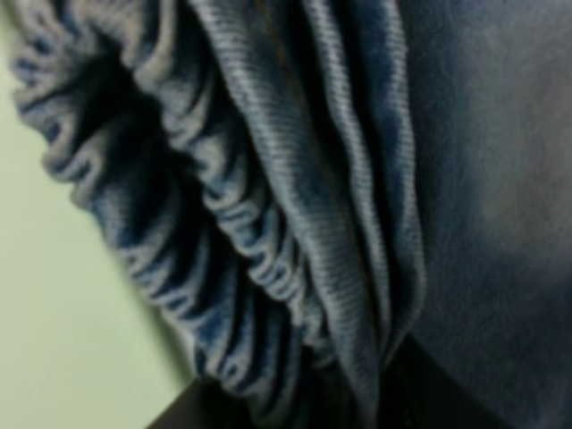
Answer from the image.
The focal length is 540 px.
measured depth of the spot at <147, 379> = 23 centimeters
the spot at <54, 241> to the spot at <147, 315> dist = 5 centimeters
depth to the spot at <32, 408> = 23 centimeters
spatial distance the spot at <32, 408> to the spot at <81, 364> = 3 centimeters
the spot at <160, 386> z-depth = 23 centimeters
